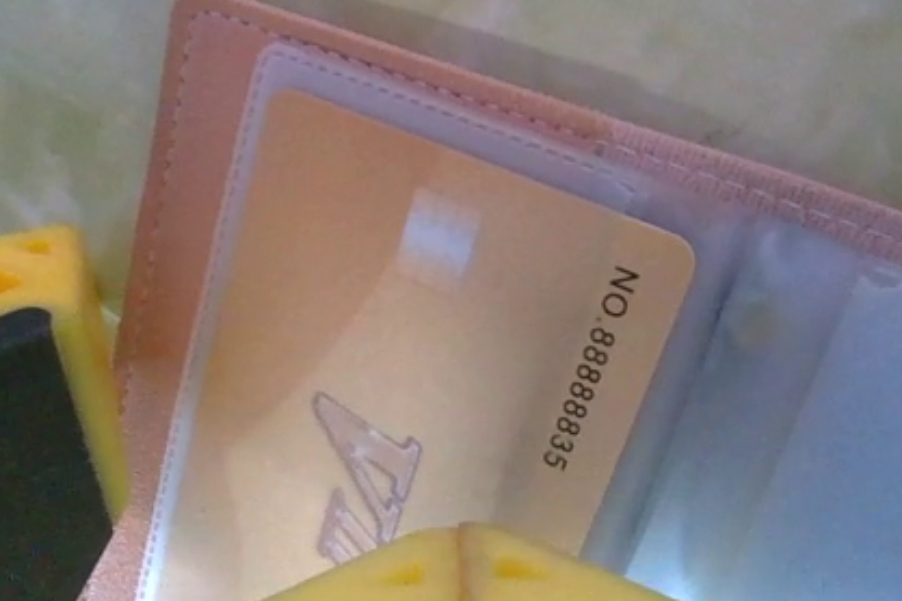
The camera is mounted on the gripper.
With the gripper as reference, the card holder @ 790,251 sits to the right.
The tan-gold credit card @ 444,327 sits 0.027 meters from the gripper's fingertips.
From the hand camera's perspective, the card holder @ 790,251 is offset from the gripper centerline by 0.033 meters up.
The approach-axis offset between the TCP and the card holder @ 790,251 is 0.012 meters.
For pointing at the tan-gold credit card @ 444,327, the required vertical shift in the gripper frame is up.
